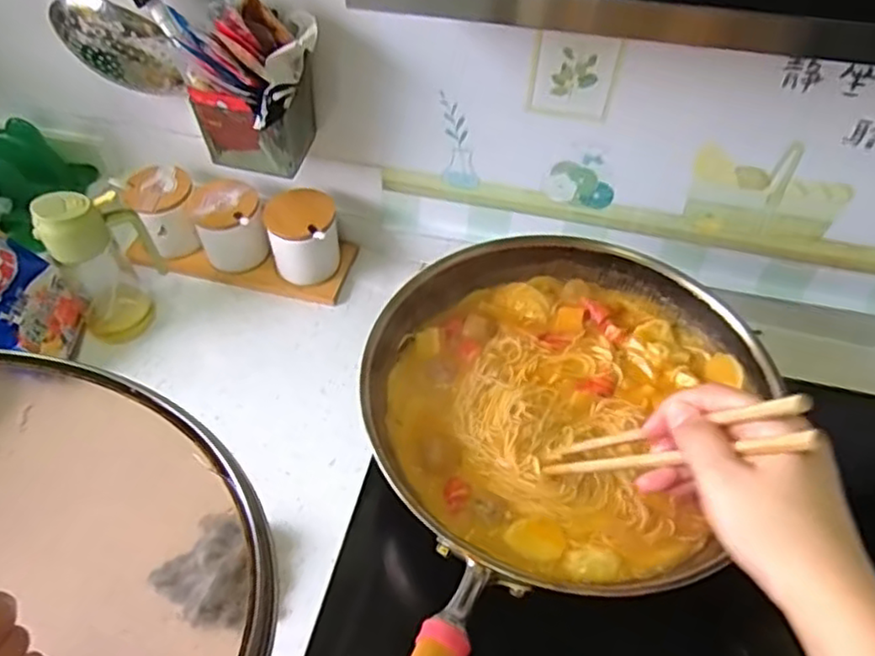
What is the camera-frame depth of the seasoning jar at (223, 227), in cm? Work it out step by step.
Edges: (228, 179), (228, 273)
Physical size across the line of sight ~ 11.4 cm
Size in pixels = 273 - 179 = 94 px
Focal length ~ 670 px
Distance from the camera = focal length * physical size / size in pixels = 670 * 11.4 / 94 = 81.3 cm
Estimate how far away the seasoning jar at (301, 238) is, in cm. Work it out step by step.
Edges: (303, 188), (303, 287)
Physical size across the line of sight ~ 11.9 cm
Size in pixels = 287 - 188 = 99 px
Distance from the camera = focal length * physical size / size in pixels = 670 * 11.9 / 99 = 80.5 cm
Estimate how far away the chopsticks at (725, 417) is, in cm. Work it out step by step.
Edges: (545, 466), (806, 414)
Physical size across the line of sight ~ 16.8 cm
Size in pixels = sqrt((806 - 545)**2 + (466 - 414)**2) = 266 px
Distance from the camera = focal length * physical size / size in pixels = 670 * 16.8 / 266 = 42.3 cm
